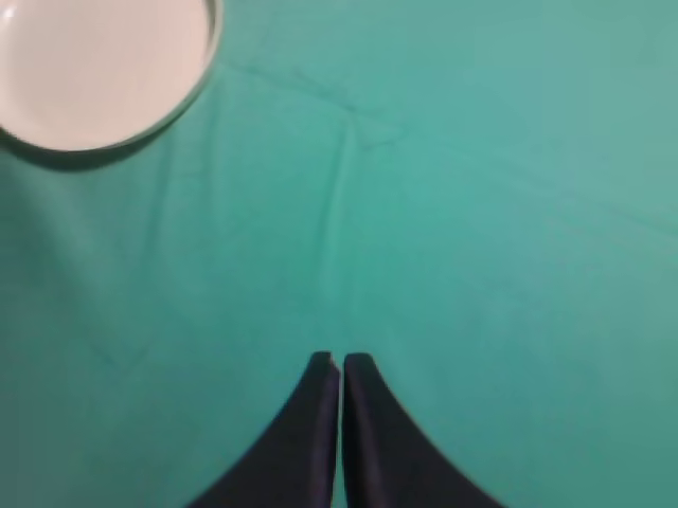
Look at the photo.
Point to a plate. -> 95,64
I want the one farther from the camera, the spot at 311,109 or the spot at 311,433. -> the spot at 311,109
